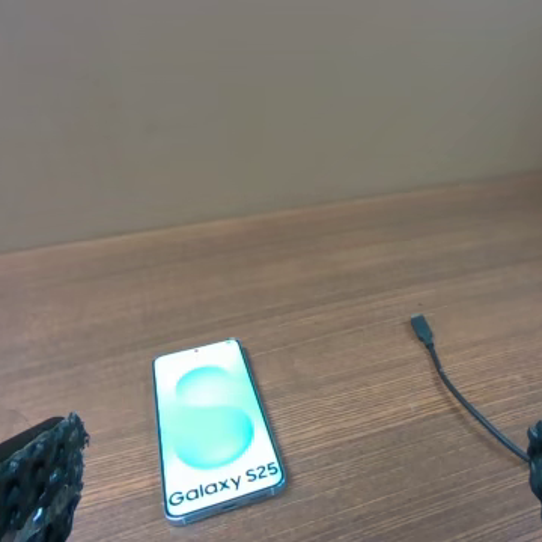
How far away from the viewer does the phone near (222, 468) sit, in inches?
11.4

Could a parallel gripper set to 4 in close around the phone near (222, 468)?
Yes

